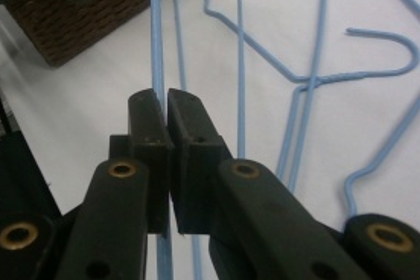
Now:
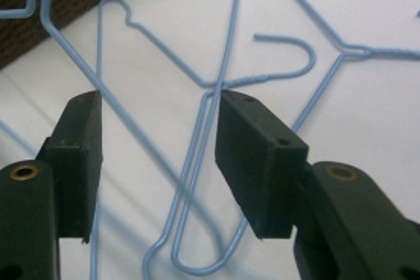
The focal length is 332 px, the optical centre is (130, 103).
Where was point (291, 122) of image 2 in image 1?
[393, 123]
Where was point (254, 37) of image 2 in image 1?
[348, 31]
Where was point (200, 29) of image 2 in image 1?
[285, 20]
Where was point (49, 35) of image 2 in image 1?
[125, 21]
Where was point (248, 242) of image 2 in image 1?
hidden
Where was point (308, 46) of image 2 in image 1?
[410, 43]
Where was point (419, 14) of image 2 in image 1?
out of view
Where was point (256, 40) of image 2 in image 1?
[349, 34]
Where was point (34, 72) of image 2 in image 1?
[113, 57]
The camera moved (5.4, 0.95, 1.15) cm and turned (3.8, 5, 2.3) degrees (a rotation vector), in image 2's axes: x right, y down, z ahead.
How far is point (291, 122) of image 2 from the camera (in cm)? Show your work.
Same point in image 1: (393, 123)
Lens distortion: small
Corrected for the turn = (393, 123) rotated by (-3.8, -5, -2.3) degrees = (351, 134)
Parallax in x = 351 - 291 = 60 px
Pixels from centre = 351 - 130 = 221 px
Depth = (focal length * move right - pixels from centre * move ahead) / parallax = (332 * 5.4 - 221 * 1.15) / 60 = (1792.8 - 254.15) / 60 = 1538.65 / 60 = 25.6 cm
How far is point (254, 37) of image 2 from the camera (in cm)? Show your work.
Same point in image 1: (348, 31)
Lens distortion: small
Corrected for the turn = (348, 31) rotated by (-3.8, -5, -2.3) degrees = (304, 49)
Parallax in x = 304 - 254 = 50 px
Pixels from centre = 304 - 130 = 174 px
Depth = (focal length * move right - pixels from centre * move ahead) / parallax = (332 * 5.4 - 174 * 1.15) / 50 = (1792.8 - 200.1) / 50 = 1592.7 / 50 = 31.9 cm
